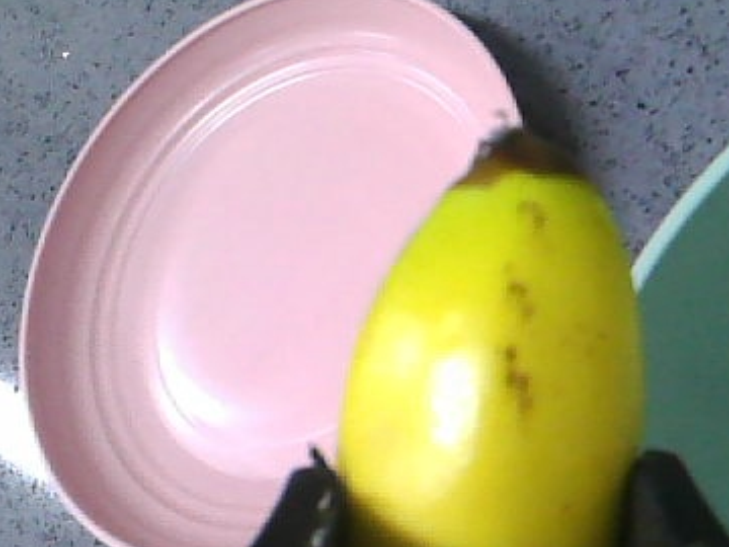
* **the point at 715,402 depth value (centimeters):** 19
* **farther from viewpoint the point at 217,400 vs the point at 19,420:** point at 19,420
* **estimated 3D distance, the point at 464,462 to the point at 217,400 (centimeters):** 26
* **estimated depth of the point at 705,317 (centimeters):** 19
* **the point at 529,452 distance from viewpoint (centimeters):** 9
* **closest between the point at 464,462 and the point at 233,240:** point at 464,462
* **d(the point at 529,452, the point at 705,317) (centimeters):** 11
